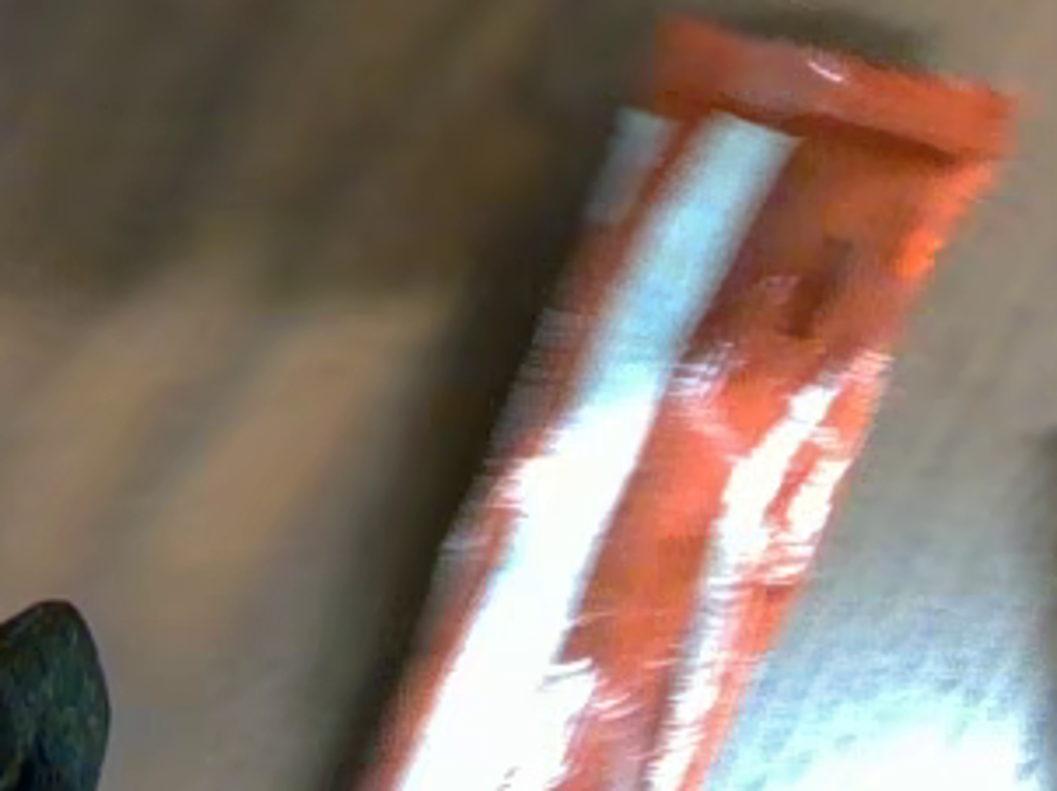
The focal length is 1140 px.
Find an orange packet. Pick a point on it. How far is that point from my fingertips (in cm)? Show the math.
Where the fingertips would meet: pixel (642, 685), depth ≈ 9.5 cm
Orange packet: pixel (799, 169), depth ≈ 14.9 cm
Forward = object depth - fingertip depth = 14.9 - 9.5 = 5.4 cm
Right of the fingertips ≈ 2.1 cm
Down from the fingertips ≈ -4.8 cm
Straight-line distance = sqrt(forward^2 + right^2 + down^2) = sqrt(5.4^2 + 2.1^2 + (-4.8)^2) = 7.5 cm
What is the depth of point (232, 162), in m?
0.166
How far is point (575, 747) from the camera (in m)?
0.152
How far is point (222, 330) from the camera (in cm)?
16.8
